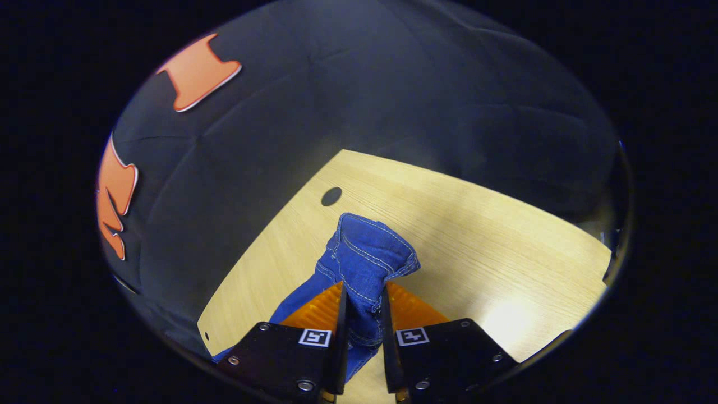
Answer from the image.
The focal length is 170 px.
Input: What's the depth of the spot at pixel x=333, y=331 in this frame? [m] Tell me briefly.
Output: Depth: 0.071 meters.
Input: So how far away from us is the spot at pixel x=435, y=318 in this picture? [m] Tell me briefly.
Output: Roughly 0.076 meters.
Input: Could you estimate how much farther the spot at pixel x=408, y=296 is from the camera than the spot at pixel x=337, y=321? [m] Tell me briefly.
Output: Around 0.027 meters, I think.
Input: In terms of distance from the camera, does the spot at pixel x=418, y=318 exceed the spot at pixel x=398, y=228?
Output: no
